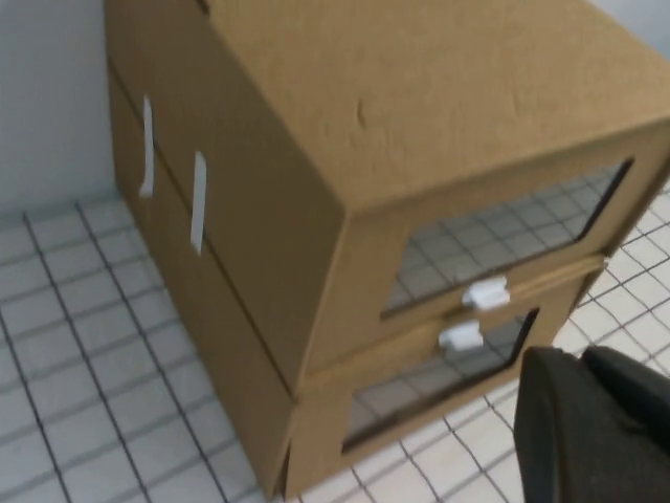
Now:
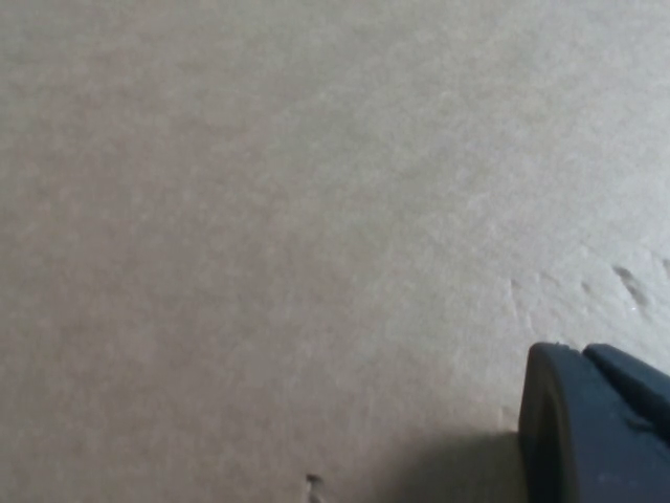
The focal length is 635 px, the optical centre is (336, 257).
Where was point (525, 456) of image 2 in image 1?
on the gripper
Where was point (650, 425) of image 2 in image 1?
on the gripper
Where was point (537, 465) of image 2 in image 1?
on the gripper
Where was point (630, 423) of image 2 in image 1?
on the gripper
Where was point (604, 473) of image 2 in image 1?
on the gripper
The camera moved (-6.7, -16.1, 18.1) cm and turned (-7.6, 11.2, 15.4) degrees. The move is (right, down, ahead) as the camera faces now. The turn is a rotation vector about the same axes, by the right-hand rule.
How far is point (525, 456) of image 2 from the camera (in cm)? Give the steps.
Same point in image 1: it moves with the camera, so can't triangulate
Depth ≈ 12.3 cm
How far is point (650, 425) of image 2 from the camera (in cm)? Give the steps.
Same point in image 1: it moves with the camera, so can't triangulate
Depth ≈ 9.0 cm
